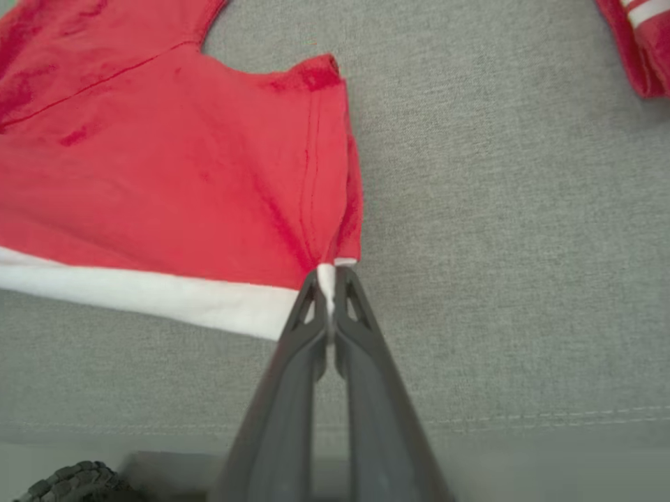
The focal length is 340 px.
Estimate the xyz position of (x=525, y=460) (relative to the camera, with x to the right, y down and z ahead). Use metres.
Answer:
(0.083, 0.092, 0.152)

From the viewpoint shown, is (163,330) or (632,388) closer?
(632,388)

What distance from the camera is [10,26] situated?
0.227 m

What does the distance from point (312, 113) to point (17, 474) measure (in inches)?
11.54

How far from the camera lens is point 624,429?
14.5 cm

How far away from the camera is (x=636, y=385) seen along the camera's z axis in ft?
0.477

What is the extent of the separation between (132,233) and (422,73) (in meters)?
0.184

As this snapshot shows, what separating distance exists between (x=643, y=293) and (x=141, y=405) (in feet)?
0.837

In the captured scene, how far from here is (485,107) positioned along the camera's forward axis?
0.568 ft

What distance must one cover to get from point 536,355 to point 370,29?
18.9cm

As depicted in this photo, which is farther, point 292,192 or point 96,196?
point 96,196

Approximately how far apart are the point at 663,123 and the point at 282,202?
0.587 ft

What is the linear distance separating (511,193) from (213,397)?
0.183 meters

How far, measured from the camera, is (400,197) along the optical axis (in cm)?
17.3

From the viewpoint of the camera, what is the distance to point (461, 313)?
0.161 metres

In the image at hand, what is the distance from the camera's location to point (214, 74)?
0.193m

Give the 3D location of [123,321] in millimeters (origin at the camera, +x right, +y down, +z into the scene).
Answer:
(-125, 41, 195)

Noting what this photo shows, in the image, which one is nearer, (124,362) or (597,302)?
(597,302)

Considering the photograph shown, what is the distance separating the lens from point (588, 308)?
0.152 meters

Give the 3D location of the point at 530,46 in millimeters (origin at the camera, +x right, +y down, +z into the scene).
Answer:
(99, -104, 175)

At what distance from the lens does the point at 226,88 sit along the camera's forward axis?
187 mm
